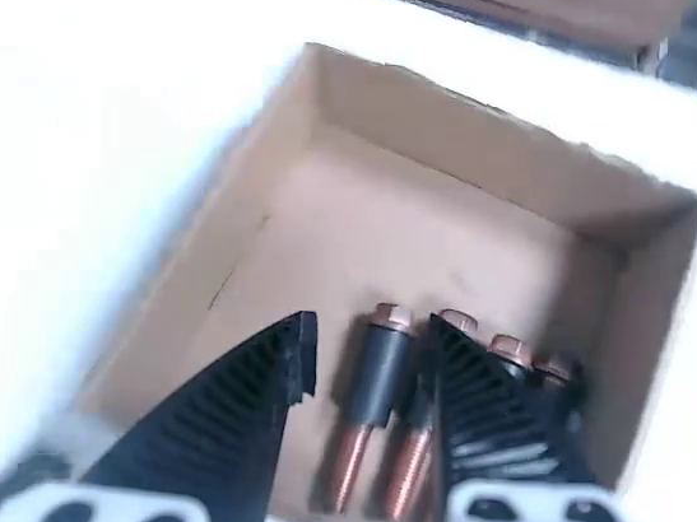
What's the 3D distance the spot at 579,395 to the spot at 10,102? 27.5 centimetres
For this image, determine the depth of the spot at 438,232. 24.0 centimetres
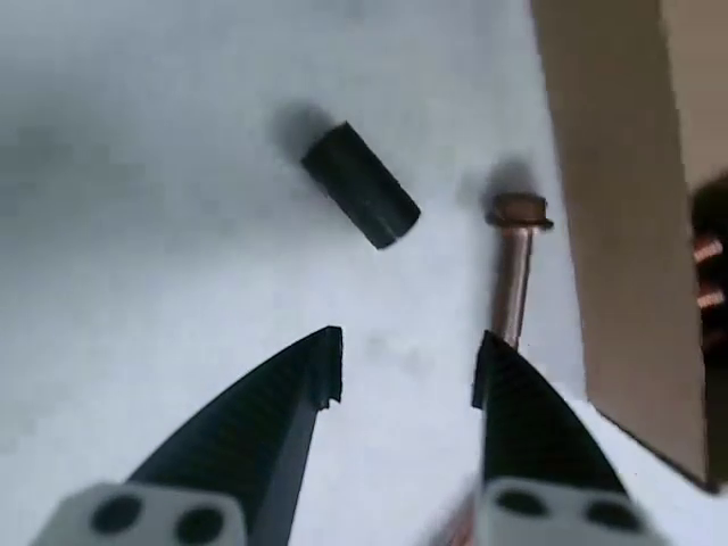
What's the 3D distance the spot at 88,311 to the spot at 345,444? 8.8 centimetres
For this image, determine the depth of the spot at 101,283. 14.3 centimetres
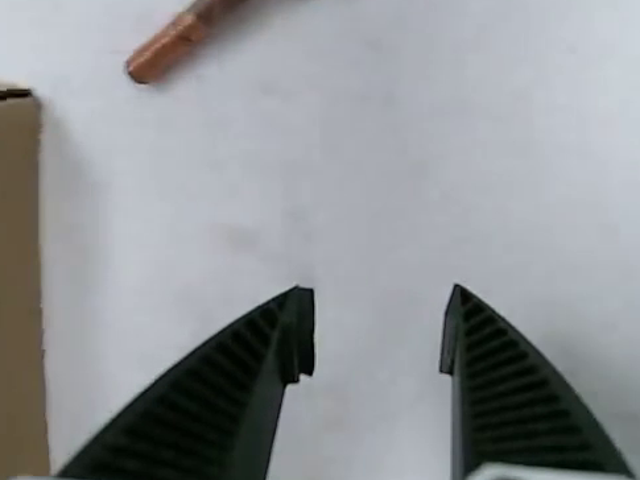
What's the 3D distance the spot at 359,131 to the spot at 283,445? 11.9 centimetres
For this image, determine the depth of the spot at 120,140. 20.7 centimetres
